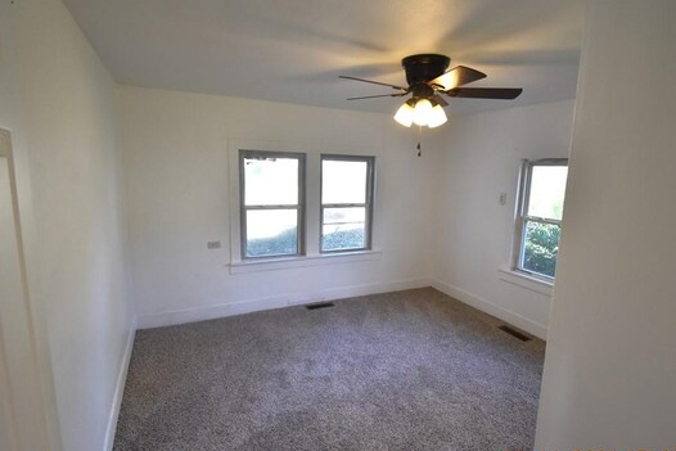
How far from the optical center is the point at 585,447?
131 cm

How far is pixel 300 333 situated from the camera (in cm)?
358

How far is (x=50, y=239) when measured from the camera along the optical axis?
1.27 metres

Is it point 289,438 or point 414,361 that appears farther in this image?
point 414,361

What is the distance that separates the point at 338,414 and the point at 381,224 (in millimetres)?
2564

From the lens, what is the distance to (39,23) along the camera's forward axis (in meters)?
1.29

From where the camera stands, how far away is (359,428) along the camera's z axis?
7.50 feet

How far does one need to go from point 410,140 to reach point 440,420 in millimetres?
3227

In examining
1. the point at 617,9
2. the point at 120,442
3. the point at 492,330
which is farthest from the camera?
the point at 492,330

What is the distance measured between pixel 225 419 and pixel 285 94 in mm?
2696

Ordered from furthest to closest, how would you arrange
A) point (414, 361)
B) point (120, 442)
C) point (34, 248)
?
1. point (414, 361)
2. point (120, 442)
3. point (34, 248)

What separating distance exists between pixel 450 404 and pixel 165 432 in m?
1.89

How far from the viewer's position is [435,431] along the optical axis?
2.26m

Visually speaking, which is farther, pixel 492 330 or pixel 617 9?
pixel 492 330

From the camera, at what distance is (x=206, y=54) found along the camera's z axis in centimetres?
226

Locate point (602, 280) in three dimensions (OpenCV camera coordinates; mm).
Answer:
(936, 196, 1238)

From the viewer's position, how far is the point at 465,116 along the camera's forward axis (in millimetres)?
4283

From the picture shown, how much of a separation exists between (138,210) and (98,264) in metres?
1.51

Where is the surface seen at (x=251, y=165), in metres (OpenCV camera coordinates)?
(-0.92, -0.64, 3.86)

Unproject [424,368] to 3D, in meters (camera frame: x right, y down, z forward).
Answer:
(0.73, 1.20, 2.99)

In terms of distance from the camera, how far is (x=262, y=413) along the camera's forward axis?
243cm

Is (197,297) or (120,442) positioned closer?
(120,442)

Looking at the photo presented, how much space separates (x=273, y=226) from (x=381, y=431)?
2435 mm
